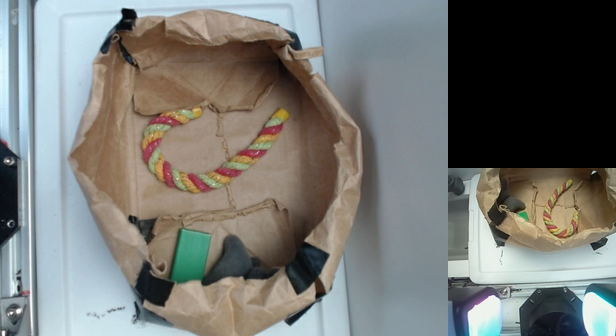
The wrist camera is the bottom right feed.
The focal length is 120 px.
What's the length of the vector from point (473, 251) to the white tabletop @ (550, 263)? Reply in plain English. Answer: About 19.6 cm.
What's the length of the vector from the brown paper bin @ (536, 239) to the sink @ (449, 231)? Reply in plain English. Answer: About 36.8 cm.
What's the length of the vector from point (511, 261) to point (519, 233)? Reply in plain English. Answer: About 13.1 cm.
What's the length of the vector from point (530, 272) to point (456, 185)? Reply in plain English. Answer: About 30.6 cm.
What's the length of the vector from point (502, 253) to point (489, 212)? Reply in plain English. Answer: About 13.1 cm.
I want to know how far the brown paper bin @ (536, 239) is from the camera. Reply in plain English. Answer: Close to 16.8 cm.
